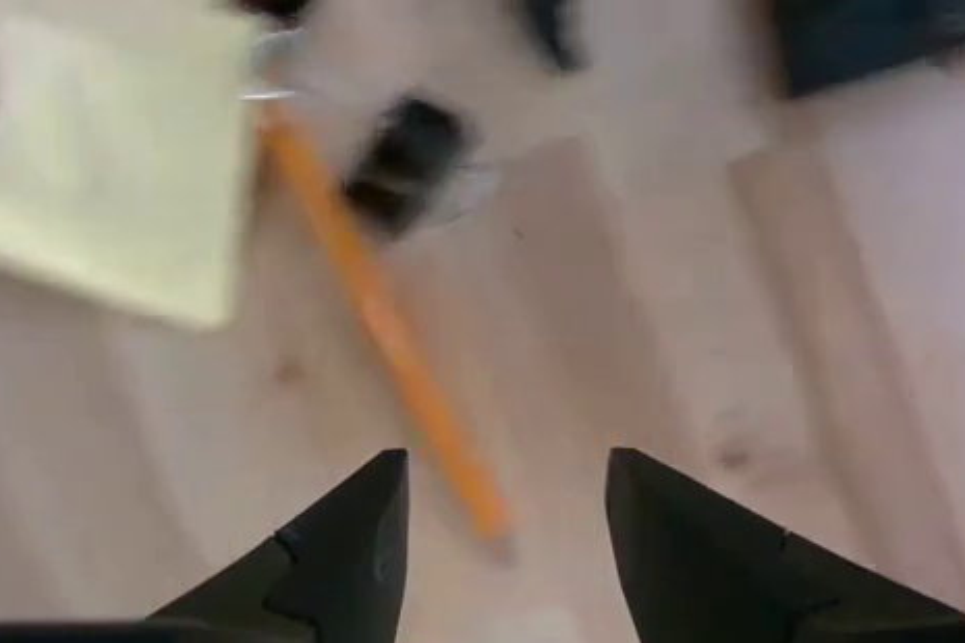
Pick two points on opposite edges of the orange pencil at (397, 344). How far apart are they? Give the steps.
Real span ≈ 12.7 cm
Endpoints: (268, 102), (500, 538)
Span in pixels = √((500 - 268)² + (538 - 102)²) = 494 px
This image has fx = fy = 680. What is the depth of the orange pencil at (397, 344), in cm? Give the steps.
Depth = focal length · real span / span in pixels = 680 · 12.7 / 494 = 17.5 cm
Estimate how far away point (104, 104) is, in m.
0.168
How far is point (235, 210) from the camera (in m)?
0.172
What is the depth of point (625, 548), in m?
0.105
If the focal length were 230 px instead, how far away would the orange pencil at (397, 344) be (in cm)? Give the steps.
Depth = focal length · real span / span in pixels = 230 · 12.7 / 494 = 5.9 cm
